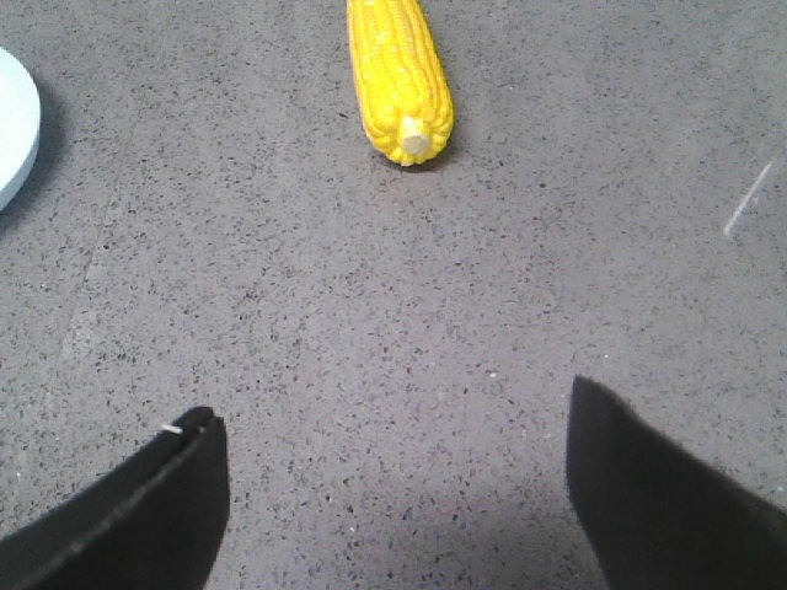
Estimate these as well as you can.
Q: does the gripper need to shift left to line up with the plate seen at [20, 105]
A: yes
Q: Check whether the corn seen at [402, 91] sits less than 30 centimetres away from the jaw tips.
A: yes
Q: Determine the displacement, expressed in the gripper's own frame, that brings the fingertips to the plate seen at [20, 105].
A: left by 21.7 centimetres, then up by 4.2 centimetres, then forward by 26.5 centimetres
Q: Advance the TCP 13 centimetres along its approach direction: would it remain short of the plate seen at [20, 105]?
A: yes
